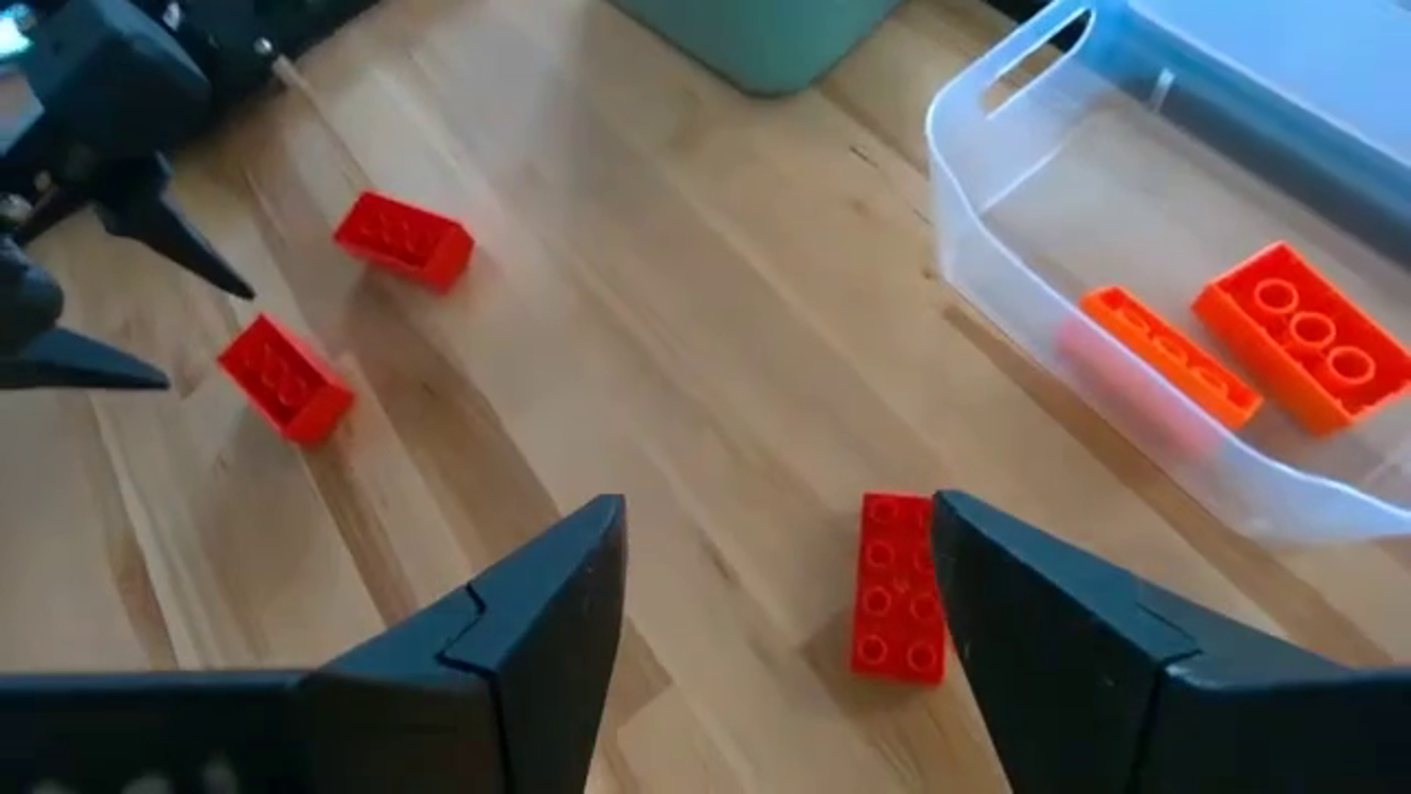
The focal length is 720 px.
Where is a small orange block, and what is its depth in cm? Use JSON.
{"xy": [1315, 349], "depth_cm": 24.9}
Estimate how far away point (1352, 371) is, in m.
0.248
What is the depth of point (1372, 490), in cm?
25.2
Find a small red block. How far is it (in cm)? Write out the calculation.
Position in the image: (898, 616)
Opposite edges: (896, 677), (909, 495)
Apparent span = √((909 - 896)² + (677 - 495)²) = 182 px
True span ≈ 6.3 cm
Distance from the camera = focal length · true span / apparent span = 720 · 6.3 / 182 = 24.9 cm
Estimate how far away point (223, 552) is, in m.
0.327
